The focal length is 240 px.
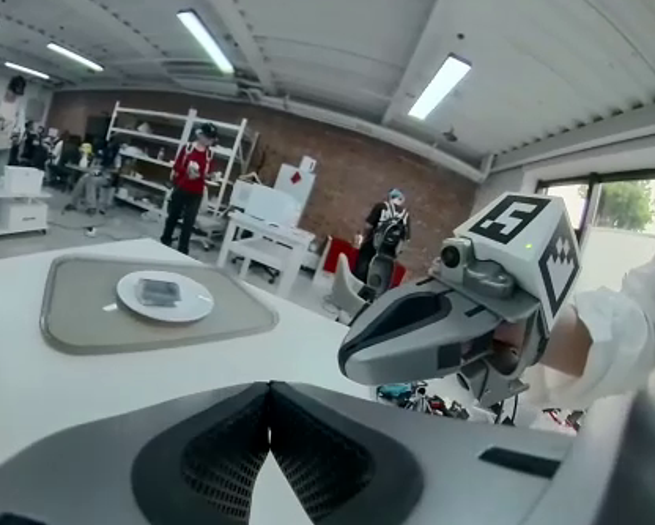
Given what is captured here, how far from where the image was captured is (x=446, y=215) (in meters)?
3.955

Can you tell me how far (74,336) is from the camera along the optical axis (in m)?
0.155

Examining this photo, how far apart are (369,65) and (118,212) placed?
4.165m

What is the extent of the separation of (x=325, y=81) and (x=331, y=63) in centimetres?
45.8

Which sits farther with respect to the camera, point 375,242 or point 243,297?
point 375,242

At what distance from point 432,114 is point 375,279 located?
243.0 cm

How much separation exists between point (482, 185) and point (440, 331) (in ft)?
15.234

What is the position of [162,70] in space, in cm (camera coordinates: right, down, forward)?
(-260.6, -340.5, 279.9)

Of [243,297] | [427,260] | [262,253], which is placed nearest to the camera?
[243,297]

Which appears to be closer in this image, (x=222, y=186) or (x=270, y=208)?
(x=270, y=208)

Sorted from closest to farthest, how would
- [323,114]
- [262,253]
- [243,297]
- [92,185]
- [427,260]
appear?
[243,297]
[262,253]
[92,185]
[323,114]
[427,260]

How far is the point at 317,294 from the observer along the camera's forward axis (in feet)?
10.240

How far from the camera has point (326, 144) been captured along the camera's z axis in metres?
3.761

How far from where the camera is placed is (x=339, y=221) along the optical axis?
3.956 meters

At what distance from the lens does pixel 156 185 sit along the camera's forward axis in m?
3.243

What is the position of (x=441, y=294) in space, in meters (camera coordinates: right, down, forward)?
(0.088, 0.024, 0.183)

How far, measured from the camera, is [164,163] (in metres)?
3.179

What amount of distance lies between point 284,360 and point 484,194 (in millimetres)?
4443

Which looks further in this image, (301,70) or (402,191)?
(402,191)

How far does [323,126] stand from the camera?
3719mm

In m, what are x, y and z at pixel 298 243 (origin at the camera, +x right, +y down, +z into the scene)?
(-0.189, -0.125, 1.570)

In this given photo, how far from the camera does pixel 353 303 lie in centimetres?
137.4

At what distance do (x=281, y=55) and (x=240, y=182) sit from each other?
6.953 ft
